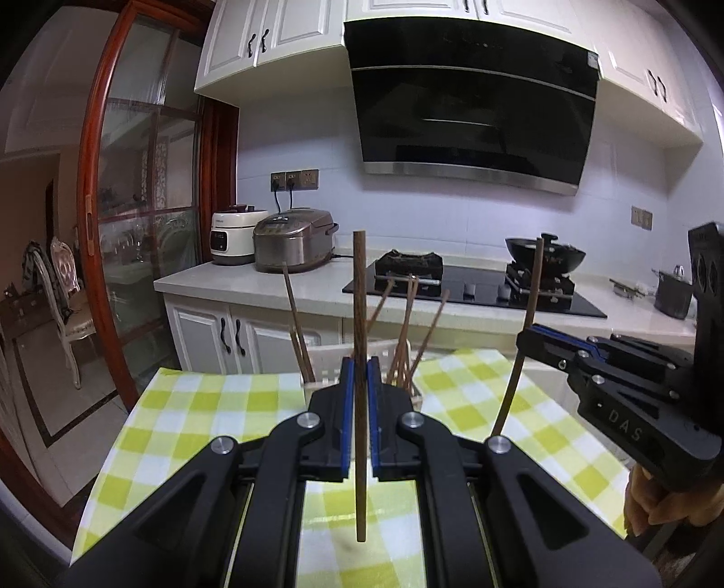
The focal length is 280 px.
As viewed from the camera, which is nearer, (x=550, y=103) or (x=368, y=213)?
(x=550, y=103)

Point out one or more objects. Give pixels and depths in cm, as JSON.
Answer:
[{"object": "dark range hood", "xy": [471, 109], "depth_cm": 75.3}, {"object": "counter", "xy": [254, 281], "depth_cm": 87.2}, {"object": "rice cooker", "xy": [294, 240], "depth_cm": 92.2}, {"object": "black hob", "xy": [475, 290], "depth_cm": 77.9}, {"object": "bench", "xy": [181, 407], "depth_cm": 40.6}, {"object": "wok", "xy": [550, 253], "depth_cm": 67.9}]

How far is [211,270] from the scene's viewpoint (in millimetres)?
1026

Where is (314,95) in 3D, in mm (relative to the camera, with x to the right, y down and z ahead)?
(-221, -967, 1065)

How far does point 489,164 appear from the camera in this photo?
0.90m

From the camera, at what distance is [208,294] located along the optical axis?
31.79 inches

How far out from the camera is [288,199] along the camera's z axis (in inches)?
49.89

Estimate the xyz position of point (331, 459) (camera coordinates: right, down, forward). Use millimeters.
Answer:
(-8, 44, 66)

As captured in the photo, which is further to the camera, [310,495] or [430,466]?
[310,495]

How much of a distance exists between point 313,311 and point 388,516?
0.54m

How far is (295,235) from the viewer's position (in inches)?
36.06

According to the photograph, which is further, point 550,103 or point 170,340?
point 170,340

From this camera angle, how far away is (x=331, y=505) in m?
0.27

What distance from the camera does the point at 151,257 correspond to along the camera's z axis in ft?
3.29

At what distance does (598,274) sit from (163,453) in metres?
1.64

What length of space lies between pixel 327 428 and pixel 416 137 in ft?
3.47

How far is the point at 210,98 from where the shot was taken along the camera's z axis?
102.9 cm

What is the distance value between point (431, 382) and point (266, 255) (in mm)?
705
